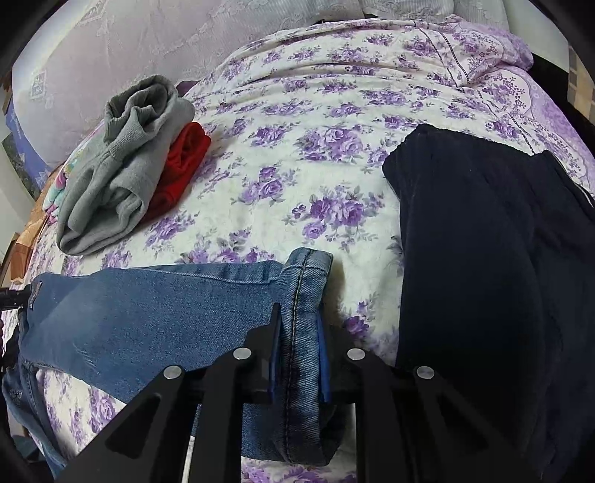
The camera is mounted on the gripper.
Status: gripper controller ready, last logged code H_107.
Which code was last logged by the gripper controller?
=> H_107
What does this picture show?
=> It shows a black gripper at a piece of blue denim on a bed with other clothes lying around.
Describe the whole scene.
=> Several pieces of clothing lie on a bed covered with a white and purple floral sheet. Blue denim is in front with black gripper jaws at it, a dark garment is on the right, and grey and red items are piled on the left. Pale patterned fabric is visible at the back.
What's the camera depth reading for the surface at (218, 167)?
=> 234 millimetres
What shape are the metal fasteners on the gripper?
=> They look round.
